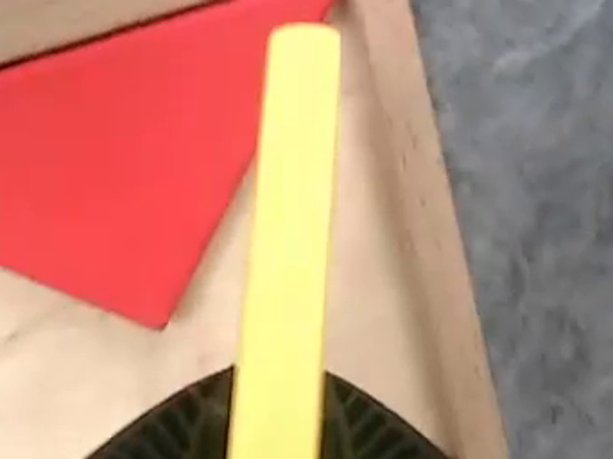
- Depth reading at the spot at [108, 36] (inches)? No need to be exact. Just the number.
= 6
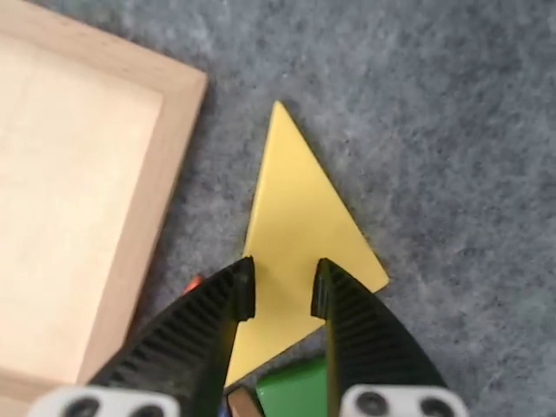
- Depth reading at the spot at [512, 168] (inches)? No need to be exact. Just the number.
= 5
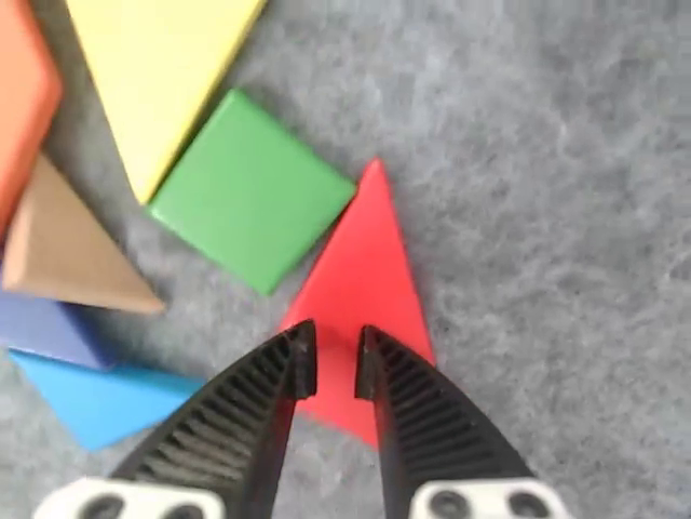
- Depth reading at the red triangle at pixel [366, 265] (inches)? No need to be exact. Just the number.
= 5
